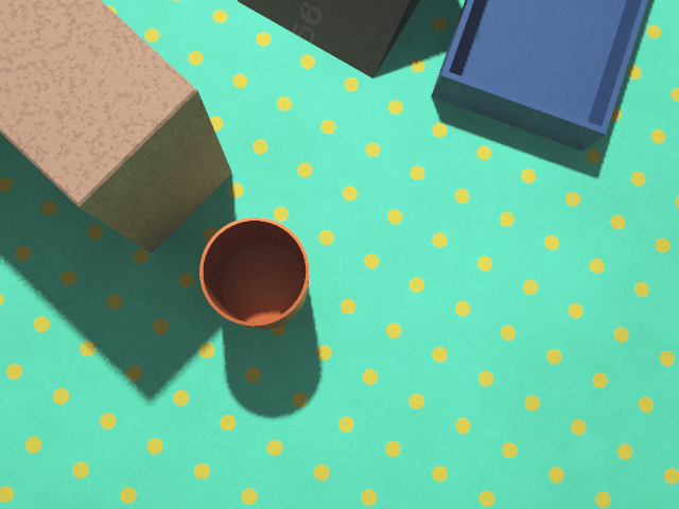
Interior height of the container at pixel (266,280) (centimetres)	4.9
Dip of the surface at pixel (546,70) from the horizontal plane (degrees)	0
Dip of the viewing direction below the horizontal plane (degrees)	82
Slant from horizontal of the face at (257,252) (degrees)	0
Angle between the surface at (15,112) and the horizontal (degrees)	0
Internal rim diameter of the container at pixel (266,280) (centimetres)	3.4
